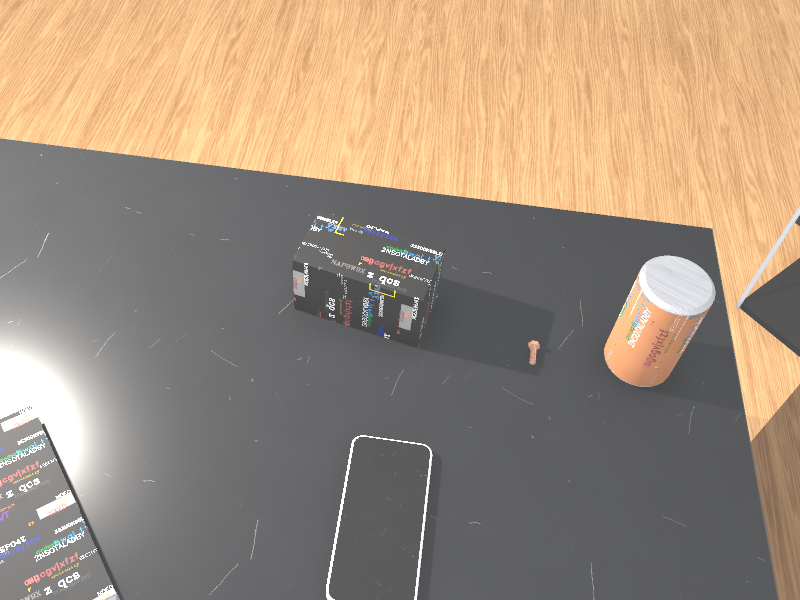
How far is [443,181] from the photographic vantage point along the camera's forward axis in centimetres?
205.3

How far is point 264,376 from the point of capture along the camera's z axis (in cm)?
76.7

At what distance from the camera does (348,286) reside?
2.497 ft

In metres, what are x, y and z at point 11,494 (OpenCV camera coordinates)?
(-0.311, 0.156, 0.664)

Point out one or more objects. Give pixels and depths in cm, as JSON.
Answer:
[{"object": "can", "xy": [658, 320], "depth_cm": 71.1}]

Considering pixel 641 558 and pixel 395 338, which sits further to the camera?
pixel 395 338

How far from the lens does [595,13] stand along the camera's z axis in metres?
2.559

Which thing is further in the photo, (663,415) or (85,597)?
(663,415)

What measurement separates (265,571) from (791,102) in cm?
222.8

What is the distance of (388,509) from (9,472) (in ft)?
1.017

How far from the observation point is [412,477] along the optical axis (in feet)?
2.319

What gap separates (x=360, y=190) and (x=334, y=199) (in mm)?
32

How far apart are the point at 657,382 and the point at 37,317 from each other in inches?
23.27

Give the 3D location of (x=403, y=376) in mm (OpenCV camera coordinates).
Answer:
(3, 72, 779)

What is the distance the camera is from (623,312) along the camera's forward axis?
2.476 ft

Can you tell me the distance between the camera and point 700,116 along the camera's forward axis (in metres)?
2.286

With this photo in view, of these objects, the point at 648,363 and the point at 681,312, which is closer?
the point at 681,312

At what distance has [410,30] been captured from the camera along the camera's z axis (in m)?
2.433
